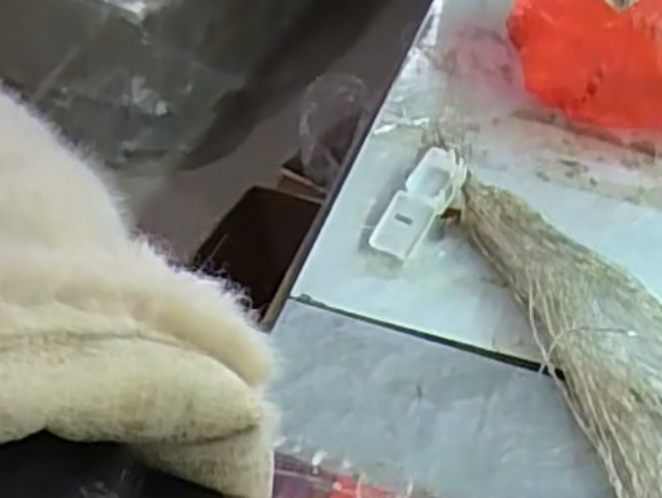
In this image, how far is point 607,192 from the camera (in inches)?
16.44

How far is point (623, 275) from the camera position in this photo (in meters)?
0.354

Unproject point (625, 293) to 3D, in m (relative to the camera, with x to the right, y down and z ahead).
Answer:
(0.116, 0.017, 0.346)

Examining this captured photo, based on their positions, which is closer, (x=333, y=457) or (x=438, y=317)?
(x=333, y=457)

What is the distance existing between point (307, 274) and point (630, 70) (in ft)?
0.672

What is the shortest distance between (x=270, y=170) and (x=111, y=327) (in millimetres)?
1389

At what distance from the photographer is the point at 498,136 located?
1.490 feet

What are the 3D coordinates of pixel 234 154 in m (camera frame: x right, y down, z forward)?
(-0.175, -0.172, 1.626)

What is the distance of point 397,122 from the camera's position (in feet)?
1.479

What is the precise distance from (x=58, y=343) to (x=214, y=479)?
0.046m

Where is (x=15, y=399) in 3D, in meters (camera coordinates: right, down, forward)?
(-0.053, 0.026, 0.152)

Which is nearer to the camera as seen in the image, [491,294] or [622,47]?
[491,294]

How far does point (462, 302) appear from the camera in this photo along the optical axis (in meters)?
0.348

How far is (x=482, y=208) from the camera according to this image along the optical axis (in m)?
0.376

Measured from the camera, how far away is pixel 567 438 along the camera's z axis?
0.981ft

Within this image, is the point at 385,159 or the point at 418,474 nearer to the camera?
the point at 418,474

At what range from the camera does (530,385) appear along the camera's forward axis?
0.318m

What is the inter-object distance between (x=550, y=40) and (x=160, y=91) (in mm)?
1374

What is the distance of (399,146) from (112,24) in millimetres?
1295

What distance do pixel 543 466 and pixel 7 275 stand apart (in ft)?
0.629

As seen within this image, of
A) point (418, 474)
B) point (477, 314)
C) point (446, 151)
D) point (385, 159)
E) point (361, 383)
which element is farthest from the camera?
point (385, 159)

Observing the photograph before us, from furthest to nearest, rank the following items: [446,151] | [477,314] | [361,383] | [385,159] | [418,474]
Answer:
[385,159] > [446,151] > [477,314] > [361,383] > [418,474]

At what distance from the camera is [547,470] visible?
0.288 m
